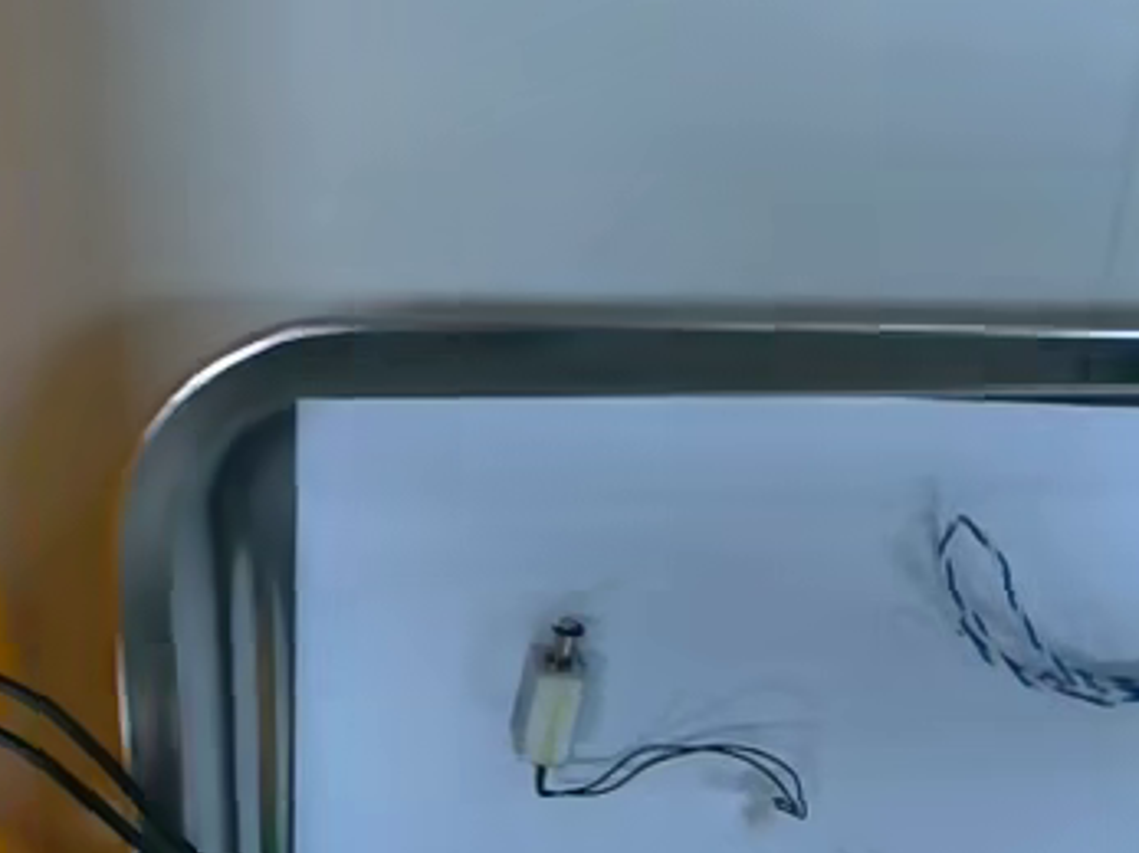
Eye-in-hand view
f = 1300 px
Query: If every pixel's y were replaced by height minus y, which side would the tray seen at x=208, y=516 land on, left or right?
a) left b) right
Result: a
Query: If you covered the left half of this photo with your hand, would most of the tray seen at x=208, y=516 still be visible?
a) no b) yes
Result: a
